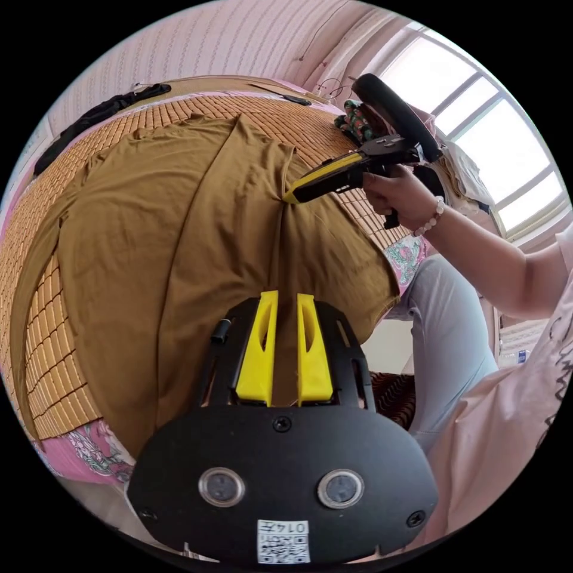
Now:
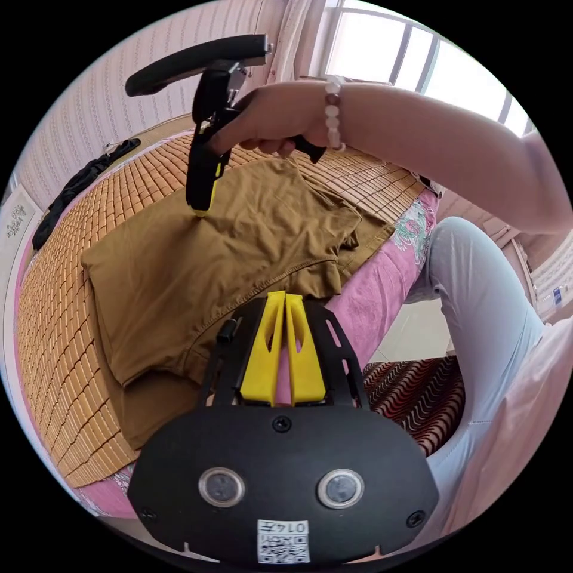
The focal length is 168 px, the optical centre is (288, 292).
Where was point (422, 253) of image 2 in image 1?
[408, 278]
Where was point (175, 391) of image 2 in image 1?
[154, 354]
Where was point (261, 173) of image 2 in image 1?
[284, 159]
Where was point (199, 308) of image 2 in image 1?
[195, 275]
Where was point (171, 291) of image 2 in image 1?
[168, 250]
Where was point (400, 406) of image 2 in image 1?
hidden
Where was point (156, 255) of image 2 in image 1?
[160, 208]
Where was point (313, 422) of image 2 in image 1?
on the gripper
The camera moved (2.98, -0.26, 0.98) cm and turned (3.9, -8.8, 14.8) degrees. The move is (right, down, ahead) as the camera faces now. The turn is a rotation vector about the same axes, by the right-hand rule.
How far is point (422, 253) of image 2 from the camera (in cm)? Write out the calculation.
Same point in image 1: (408, 278)
Lens distortion: too large to triangulate
Estimated depth ≈ 36.5 cm
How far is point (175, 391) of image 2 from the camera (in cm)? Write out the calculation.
Same point in image 1: (154, 354)
Lens distortion: too large to triangulate
Estimated depth ≈ 16.0 cm
